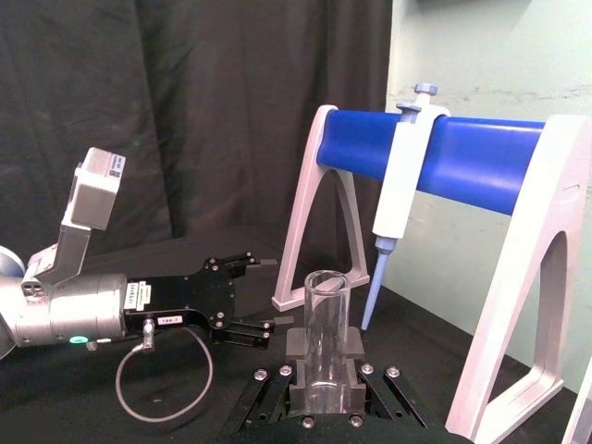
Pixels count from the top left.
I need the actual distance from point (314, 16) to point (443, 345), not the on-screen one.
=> 65.8 centimeters
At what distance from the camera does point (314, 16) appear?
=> 73.7 centimeters
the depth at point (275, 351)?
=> 43.9 centimeters
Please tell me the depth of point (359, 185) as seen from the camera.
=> 89.2 centimeters
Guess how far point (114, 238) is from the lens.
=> 71.0 centimeters
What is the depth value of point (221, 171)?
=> 78.2 centimeters
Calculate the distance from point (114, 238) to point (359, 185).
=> 55.6 centimeters
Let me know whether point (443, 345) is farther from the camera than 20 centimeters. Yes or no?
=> Yes
